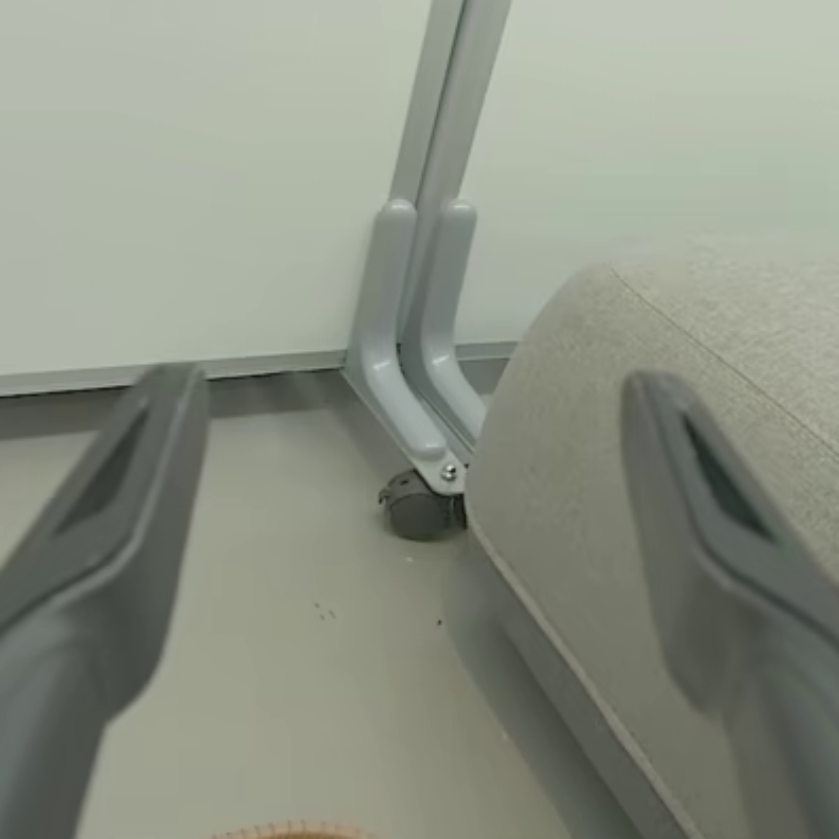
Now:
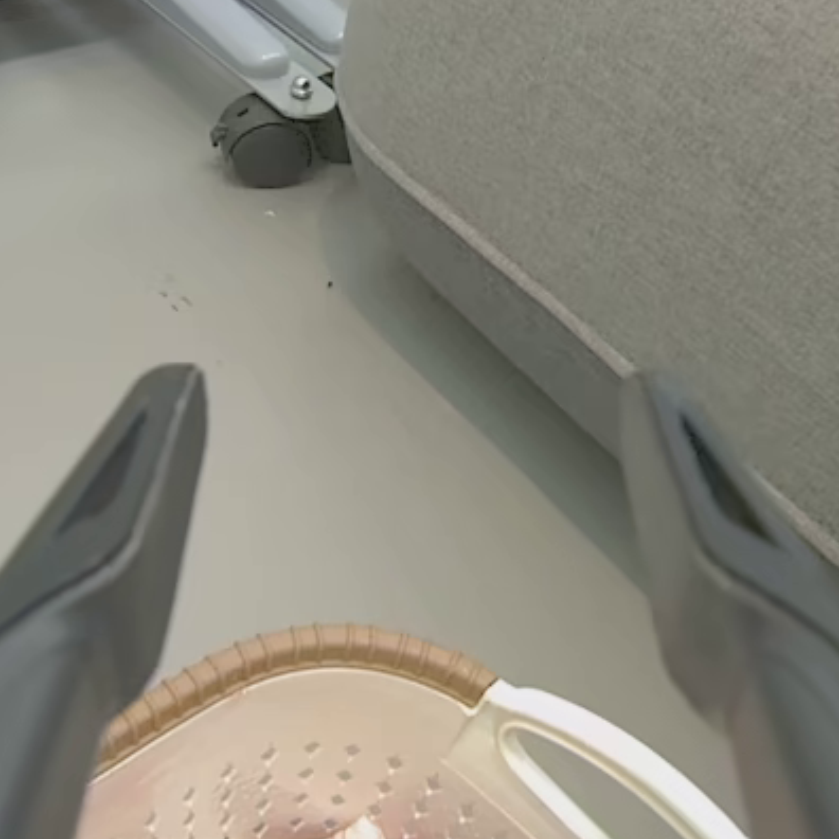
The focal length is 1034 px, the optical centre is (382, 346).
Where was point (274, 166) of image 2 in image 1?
[420, 525]
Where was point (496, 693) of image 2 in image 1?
out of view
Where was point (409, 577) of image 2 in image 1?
out of view
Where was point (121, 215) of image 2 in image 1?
[301, 541]
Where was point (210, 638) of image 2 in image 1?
out of view
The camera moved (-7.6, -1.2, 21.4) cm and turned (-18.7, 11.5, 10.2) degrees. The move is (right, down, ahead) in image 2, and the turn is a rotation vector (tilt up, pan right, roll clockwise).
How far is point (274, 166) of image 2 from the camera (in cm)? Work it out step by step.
Same point in image 1: (420, 525)
Lens distortion: small
Without the rotation = (420, 525) rotated by (18.7, -11.5, -10.2) degrees = (211, 194)
Parallax in x = 211 − 274 = -63 px
Pixels from centre = 211 − 382 = -171 px
Depth = (focal length × move right − pixels from centre × move ahead) ÷ parallax = (1034 × (-7.6) − (-171) × 21.4) ÷ (-63) = (-7858.4 − (-3659.4)) ÷ (-63) = -4199 ÷ (-63) = 66.7 cm
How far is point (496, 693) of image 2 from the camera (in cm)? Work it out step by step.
Same point in image 1: out of view, so can't triangulate
Depth by eye ≈ 29.0 cm
